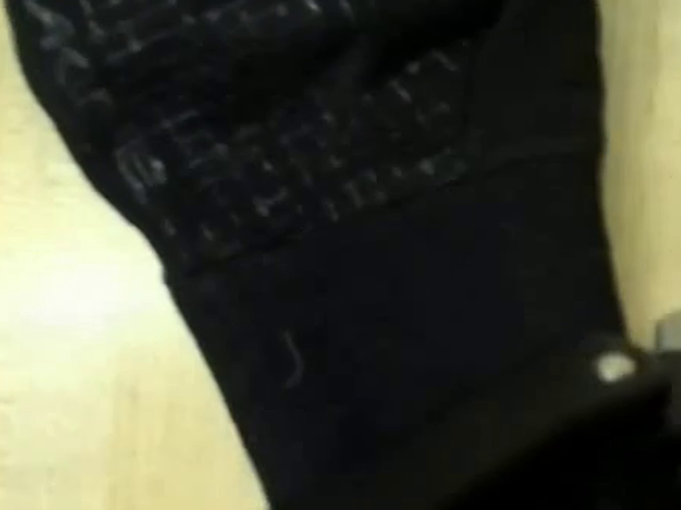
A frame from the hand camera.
Operator: What depth would a depth sensor at the camera report for the spot at (672,417)?
Robot: 11.7 centimetres
Operator: Estimate the distance that separates the spot at (672,417) and the spot at (664,39).
Robot: 11.6 centimetres
Operator: Depth to the spot at (74,289), please.
Robot: 24.6 centimetres
Operator: what depth is the spot at (36,281) at
Robot: 24.8 centimetres
Operator: What is the true 3D distance from the spot at (36,281) to the spot at (74,289)?
Robot: 0.8 centimetres
Operator: Depth reading at the spot at (73,77)?
Robot: 22.1 centimetres
Operator: How much distance separates the camera from the spot at (326,346)?
Robot: 21.4 centimetres
